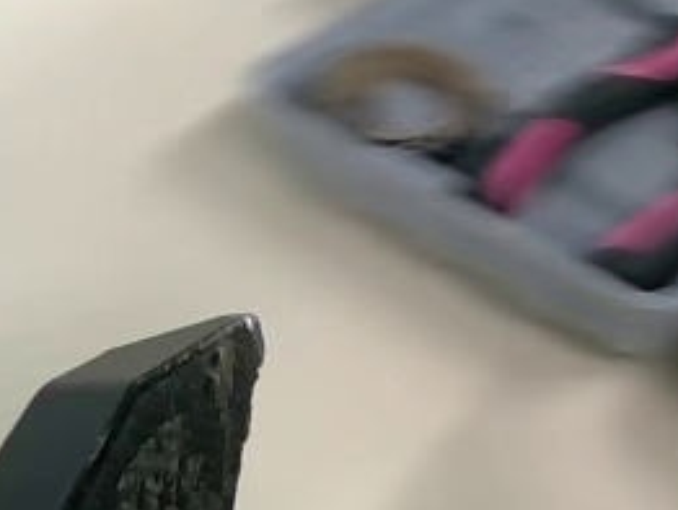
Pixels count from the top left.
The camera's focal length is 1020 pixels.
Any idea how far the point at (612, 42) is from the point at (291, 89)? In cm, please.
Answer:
8.7
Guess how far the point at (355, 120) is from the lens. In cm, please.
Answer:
22.4
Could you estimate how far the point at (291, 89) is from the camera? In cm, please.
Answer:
22.9
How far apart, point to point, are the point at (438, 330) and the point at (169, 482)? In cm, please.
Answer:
13.2
